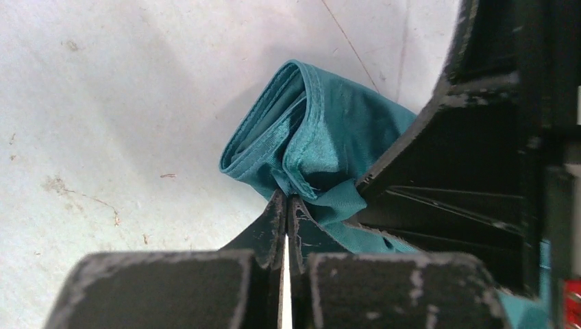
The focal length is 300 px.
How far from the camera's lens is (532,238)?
7.8cm

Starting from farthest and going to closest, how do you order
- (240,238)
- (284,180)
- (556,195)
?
(284,180) > (240,238) > (556,195)

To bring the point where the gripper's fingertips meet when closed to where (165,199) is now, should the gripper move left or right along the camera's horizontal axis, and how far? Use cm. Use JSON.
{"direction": "left", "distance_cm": 6.6}

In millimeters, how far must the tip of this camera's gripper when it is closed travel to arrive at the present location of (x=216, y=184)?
41

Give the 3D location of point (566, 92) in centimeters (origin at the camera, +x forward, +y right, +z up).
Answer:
(6.1, 5.8, 1.5)

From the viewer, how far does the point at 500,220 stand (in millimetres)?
90

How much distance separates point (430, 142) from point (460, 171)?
1.3 centimetres

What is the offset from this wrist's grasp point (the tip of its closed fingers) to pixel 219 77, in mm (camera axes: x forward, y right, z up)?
(3, -36, 63)

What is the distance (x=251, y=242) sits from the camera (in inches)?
3.36

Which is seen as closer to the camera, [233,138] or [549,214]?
[549,214]

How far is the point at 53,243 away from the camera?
0.508 feet

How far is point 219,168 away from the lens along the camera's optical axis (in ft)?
0.518

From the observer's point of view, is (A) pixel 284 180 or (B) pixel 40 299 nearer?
(A) pixel 284 180

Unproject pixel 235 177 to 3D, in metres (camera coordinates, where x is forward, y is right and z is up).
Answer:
(0.141, -0.027, -0.005)

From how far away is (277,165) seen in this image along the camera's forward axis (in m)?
0.137

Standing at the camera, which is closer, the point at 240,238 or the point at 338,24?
the point at 240,238

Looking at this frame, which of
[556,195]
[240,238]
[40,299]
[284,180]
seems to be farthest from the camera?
[40,299]

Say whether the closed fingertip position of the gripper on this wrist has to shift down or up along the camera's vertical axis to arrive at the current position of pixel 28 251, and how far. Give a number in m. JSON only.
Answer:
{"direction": "down", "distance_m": 0.027}

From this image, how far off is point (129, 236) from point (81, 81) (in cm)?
8.3

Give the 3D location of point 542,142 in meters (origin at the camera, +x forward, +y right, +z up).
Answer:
(0.068, 0.058, 0.005)

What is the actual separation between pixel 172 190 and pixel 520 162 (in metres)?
0.148

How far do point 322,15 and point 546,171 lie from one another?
124 mm

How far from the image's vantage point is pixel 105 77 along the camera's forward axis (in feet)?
0.482

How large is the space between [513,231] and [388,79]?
0.326 ft

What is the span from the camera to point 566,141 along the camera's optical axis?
65 mm

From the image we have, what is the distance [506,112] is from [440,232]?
0.052 m

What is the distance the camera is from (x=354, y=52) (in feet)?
0.514
